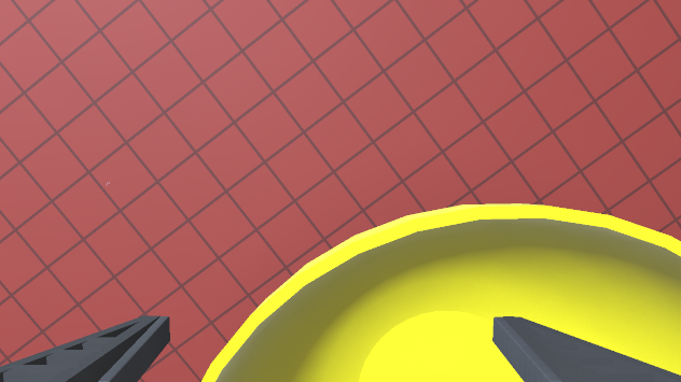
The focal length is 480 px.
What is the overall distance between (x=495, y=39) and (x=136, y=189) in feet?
0.485

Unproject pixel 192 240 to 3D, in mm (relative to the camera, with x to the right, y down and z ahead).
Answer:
(-58, 19, 187)

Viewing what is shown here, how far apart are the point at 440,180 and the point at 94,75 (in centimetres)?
13.7

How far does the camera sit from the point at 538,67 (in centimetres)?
17.8

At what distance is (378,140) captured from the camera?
0.182 meters

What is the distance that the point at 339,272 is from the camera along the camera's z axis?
0.152 m

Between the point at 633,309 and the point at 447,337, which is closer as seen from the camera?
the point at 633,309

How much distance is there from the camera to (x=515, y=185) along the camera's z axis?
7.23 inches

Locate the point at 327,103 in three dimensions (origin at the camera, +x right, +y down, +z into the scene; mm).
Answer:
(-5, -33, 180)

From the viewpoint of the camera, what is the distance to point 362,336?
185mm

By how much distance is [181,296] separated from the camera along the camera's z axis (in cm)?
18.9

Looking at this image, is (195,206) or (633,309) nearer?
(633,309)

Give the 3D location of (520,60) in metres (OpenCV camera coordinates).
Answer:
(0.067, -0.049, 0.178)

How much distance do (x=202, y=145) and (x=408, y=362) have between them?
11.7cm

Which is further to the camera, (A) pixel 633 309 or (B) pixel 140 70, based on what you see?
(B) pixel 140 70

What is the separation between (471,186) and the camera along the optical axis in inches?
7.23

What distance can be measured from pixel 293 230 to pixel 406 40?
0.276ft

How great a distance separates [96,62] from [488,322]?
18.0 centimetres

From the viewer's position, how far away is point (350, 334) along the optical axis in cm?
18.3

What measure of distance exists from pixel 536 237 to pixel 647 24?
9.7 centimetres

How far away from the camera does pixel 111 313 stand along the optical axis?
0.625 feet
